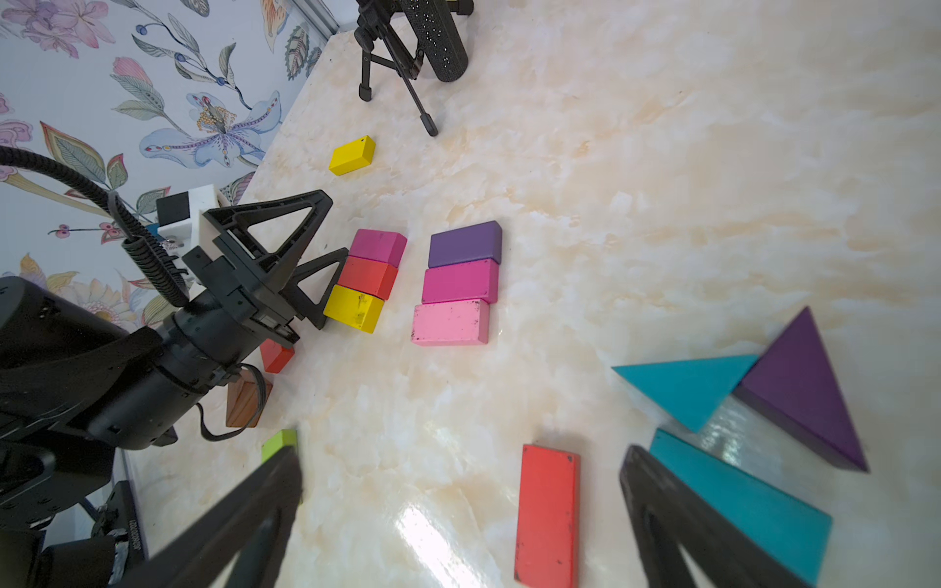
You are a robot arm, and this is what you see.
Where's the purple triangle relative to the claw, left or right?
right
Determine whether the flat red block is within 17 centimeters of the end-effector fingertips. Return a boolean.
true
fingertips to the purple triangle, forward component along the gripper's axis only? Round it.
about 4 centimeters
